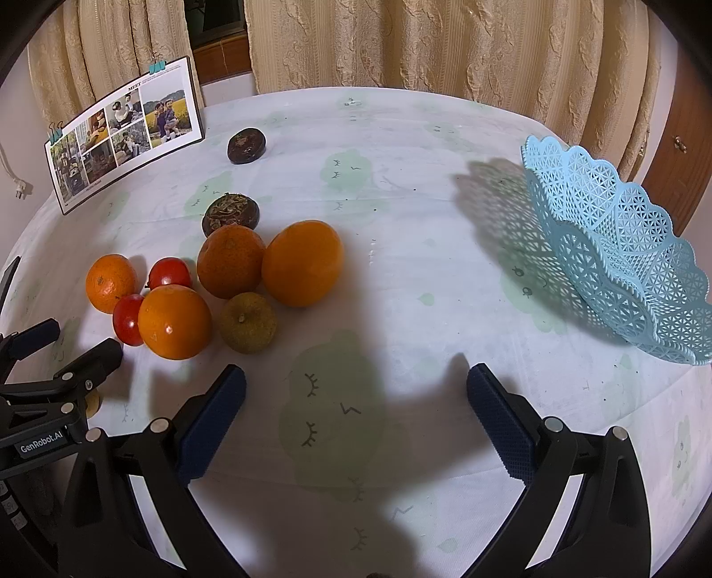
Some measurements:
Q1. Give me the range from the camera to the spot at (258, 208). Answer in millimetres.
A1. 172 mm.

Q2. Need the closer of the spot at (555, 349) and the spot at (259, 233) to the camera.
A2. The spot at (555, 349).

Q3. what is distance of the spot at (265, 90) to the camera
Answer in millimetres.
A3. 477 mm.

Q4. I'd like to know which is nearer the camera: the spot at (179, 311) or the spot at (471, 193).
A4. The spot at (179, 311).

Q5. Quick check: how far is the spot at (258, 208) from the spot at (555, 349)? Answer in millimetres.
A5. 200 mm.

